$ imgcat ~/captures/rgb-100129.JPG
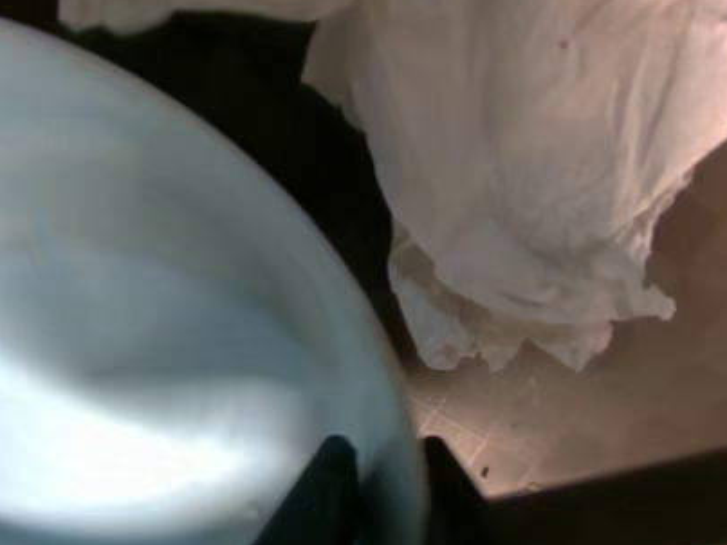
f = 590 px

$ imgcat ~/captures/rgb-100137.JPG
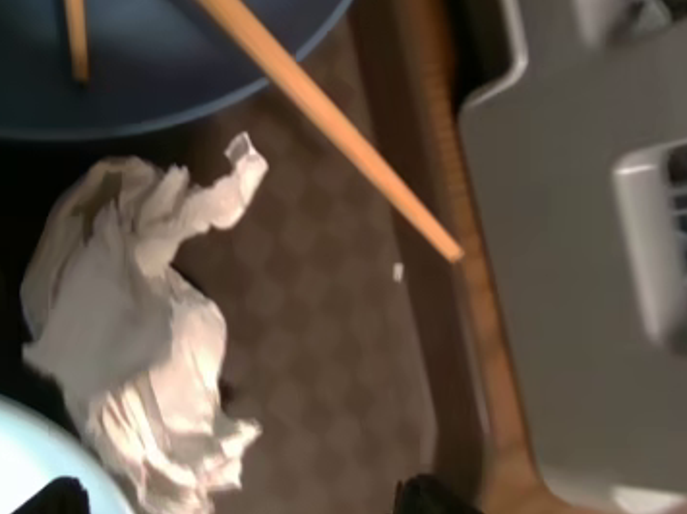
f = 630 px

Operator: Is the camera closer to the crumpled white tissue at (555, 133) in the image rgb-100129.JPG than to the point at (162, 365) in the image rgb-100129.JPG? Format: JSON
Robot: {"result": true}
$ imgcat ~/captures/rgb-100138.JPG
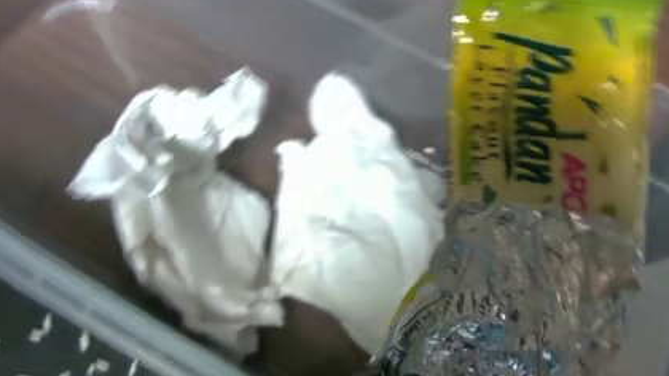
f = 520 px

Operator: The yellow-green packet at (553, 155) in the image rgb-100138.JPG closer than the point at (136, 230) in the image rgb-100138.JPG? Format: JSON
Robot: {"result": true}
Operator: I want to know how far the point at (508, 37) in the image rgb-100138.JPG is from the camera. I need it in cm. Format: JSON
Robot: {"result_cm": 13.9}
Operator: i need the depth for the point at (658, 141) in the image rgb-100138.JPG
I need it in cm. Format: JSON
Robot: {"result_cm": 15.3}
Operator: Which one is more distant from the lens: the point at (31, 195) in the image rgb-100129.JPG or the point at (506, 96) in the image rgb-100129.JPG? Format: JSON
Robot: {"result": "point at (31, 195) in the image rgb-100129.JPG"}
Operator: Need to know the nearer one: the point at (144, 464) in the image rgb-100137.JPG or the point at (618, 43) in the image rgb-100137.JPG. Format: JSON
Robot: {"result": "point at (144, 464) in the image rgb-100137.JPG"}
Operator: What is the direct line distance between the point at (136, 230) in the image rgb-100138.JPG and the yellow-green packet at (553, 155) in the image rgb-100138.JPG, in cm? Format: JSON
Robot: {"result_cm": 13.8}
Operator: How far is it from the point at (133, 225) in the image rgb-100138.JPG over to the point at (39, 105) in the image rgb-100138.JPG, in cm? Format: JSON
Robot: {"result_cm": 10.3}
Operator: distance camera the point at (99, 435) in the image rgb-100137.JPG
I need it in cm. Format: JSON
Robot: {"result_cm": 14.5}
